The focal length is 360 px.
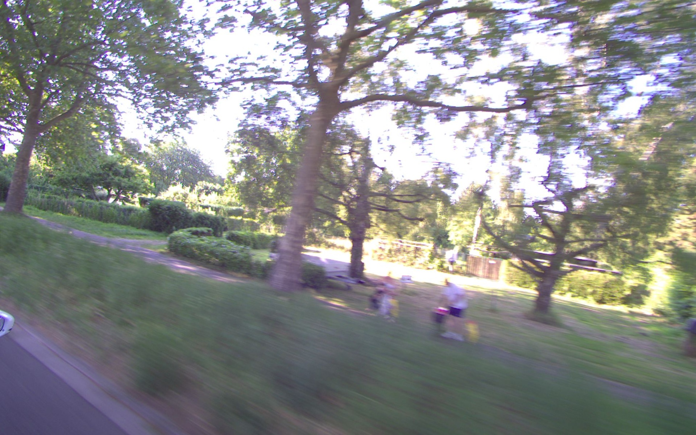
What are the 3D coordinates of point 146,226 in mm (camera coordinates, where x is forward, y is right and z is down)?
(28643, -16276, -106)

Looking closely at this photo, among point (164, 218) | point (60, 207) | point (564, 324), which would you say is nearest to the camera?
point (564, 324)

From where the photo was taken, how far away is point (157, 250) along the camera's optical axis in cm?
1858

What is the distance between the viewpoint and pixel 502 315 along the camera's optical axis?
44.6 ft

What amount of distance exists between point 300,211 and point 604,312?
58.9ft

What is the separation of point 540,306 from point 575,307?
19.7ft

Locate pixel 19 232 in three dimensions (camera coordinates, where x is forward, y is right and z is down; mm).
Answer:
(7224, -6673, 99)

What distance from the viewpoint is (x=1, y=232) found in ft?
22.9

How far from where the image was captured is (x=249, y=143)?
44.0 feet

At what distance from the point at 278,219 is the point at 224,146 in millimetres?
3934

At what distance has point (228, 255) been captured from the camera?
1547cm

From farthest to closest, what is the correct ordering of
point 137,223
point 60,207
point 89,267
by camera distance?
point 60,207
point 137,223
point 89,267

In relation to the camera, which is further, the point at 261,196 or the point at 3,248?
the point at 261,196

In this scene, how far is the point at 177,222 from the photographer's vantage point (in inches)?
1075

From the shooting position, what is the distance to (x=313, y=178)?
23.8ft

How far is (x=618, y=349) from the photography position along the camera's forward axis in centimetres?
1088

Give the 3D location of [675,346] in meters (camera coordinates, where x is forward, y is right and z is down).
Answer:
(12.18, 11.11, 3.92)

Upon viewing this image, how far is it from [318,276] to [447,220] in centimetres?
702

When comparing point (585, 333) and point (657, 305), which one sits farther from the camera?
point (657, 305)

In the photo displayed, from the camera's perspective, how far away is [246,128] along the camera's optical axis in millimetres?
12586

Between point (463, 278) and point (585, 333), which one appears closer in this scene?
point (585, 333)

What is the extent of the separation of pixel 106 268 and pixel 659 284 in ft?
82.3

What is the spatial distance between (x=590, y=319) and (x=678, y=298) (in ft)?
18.1
